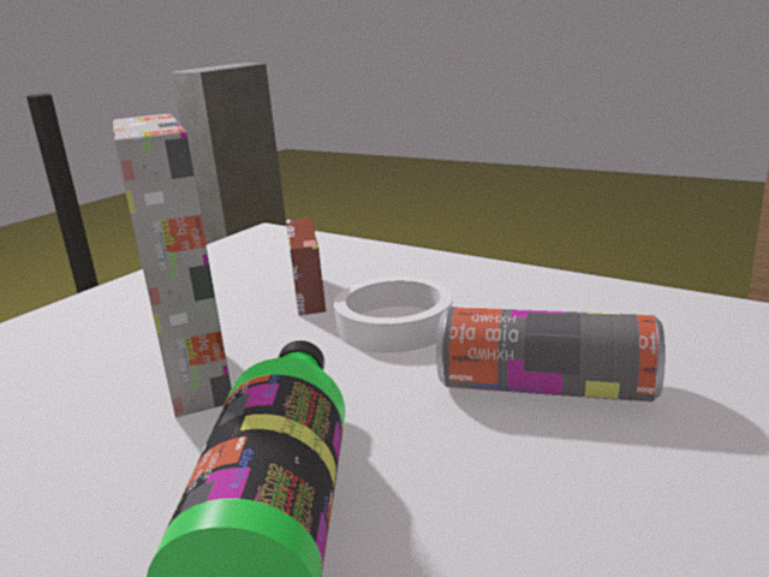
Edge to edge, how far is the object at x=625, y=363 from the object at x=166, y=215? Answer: 0.134 m
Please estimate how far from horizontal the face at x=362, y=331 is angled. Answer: 90°
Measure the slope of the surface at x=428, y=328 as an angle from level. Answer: 90°
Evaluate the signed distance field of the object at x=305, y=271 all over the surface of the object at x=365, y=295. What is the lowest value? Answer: 0.020 m
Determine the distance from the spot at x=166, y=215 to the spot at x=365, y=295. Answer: 0.212 m
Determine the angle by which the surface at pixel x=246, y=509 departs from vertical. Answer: 76°
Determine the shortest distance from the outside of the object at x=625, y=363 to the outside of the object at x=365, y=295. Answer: 0.034 m
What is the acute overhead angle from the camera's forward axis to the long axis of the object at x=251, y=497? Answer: 3°
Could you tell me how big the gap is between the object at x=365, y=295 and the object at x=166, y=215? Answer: 0.093 m
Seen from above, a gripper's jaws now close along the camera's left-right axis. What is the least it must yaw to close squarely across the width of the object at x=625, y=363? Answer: 74°
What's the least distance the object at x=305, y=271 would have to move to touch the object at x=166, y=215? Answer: 0.075 m
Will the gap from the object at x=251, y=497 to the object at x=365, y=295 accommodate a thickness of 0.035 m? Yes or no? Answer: yes
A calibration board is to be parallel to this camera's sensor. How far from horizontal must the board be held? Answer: 68°
